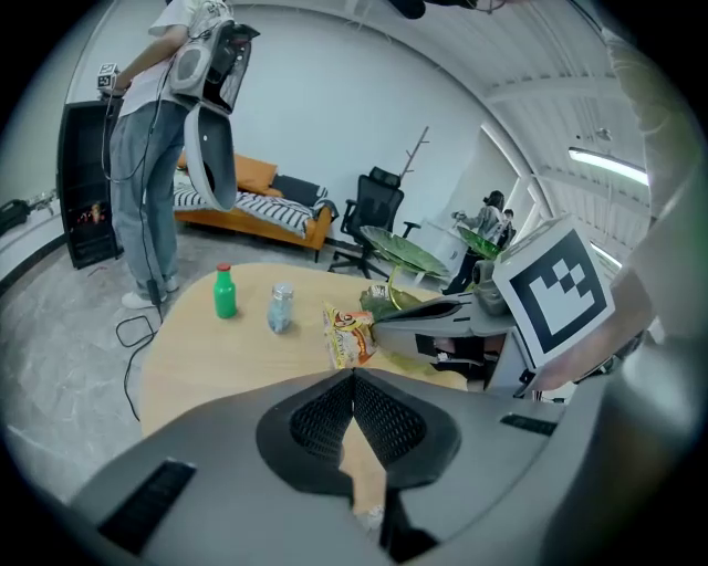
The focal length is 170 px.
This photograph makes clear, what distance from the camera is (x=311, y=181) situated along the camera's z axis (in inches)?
65.62

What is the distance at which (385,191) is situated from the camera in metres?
1.65

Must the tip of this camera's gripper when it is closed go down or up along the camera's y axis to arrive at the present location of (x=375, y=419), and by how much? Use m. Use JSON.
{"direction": "down", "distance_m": 0.021}

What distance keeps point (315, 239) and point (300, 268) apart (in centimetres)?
100.2

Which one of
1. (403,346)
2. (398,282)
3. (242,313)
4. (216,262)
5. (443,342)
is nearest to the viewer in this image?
(443,342)

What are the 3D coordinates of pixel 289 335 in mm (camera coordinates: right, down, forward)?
(-109, 84, 269)

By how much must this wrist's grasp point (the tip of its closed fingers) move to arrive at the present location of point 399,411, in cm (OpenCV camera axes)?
(1.4, 0.7, -4.2)

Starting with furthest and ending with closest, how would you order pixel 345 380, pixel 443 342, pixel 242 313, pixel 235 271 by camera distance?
pixel 235 271 > pixel 242 313 > pixel 443 342 > pixel 345 380

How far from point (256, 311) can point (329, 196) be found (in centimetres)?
187.7

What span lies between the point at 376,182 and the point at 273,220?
113.2 centimetres

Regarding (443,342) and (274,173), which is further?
(274,173)

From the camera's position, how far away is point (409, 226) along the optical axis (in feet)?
4.68

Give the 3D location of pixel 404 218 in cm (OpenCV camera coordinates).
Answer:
(67.5, -90.7, 210.6)

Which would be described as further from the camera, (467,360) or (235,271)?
(235,271)

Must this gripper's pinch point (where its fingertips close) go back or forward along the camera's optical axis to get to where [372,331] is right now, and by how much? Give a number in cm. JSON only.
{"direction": "forward", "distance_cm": 7.0}

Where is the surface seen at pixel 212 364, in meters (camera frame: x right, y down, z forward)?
(-0.189, 0.106, 0.176)

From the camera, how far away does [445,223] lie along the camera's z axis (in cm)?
227.2

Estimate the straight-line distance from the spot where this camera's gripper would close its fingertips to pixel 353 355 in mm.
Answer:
67

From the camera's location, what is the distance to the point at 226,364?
0.19 metres

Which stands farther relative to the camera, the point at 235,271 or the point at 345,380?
the point at 235,271

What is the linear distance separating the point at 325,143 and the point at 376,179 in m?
0.69

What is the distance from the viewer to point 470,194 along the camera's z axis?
2.11m

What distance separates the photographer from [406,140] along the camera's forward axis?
1.59 m

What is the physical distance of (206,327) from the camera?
0.693 feet

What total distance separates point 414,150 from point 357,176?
2.304 feet

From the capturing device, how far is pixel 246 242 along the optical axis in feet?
4.61

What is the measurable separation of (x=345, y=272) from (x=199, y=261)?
122.7cm
